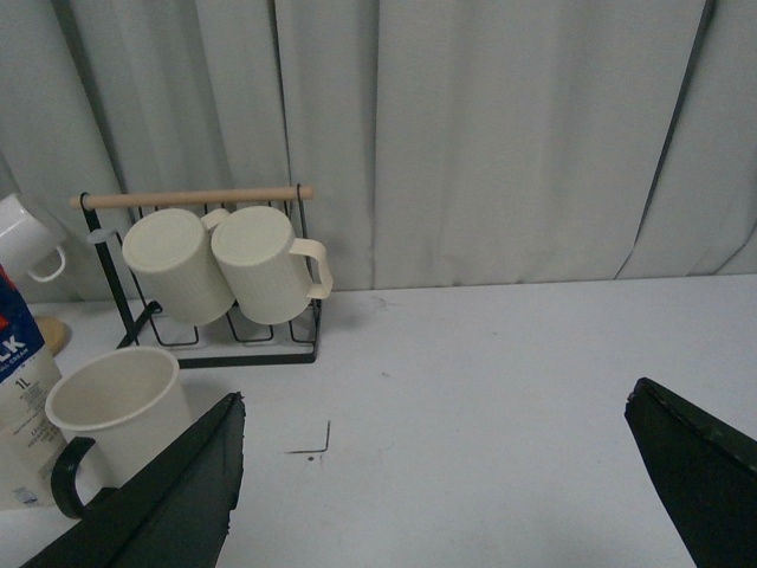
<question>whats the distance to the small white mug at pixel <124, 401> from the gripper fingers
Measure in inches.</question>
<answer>15.9 in</answer>
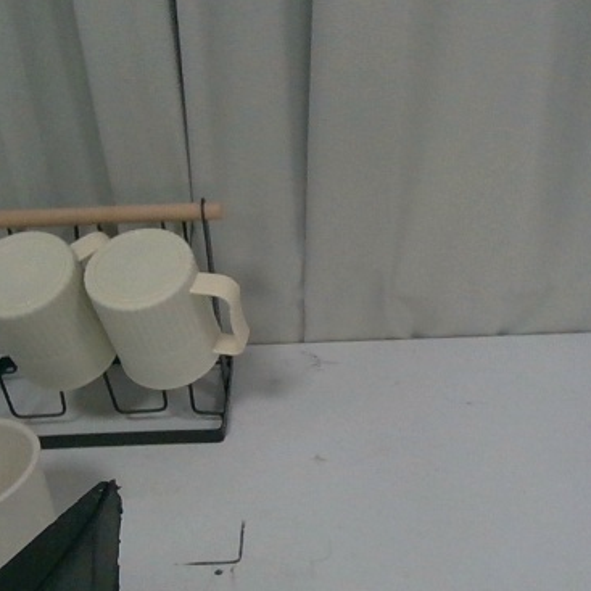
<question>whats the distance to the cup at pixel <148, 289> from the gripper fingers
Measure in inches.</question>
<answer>13.6 in</answer>
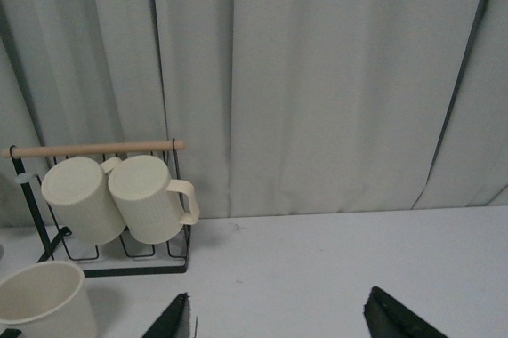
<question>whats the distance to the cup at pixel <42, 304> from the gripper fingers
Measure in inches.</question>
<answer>16.0 in</answer>
